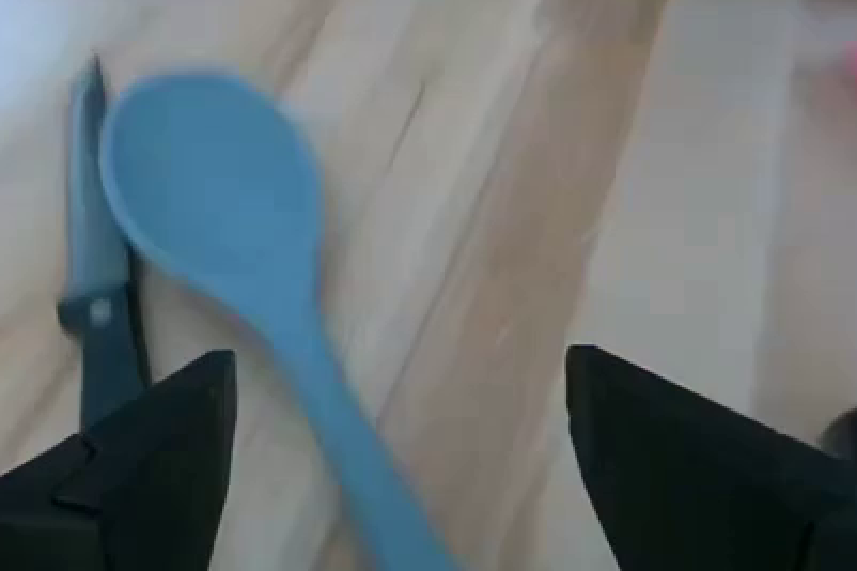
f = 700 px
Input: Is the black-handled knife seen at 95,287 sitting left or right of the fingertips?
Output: left
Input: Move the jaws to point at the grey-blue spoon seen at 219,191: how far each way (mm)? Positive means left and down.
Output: (45, -9)
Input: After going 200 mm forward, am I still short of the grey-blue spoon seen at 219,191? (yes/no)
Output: No
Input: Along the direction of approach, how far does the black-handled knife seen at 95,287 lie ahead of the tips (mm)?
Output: 73
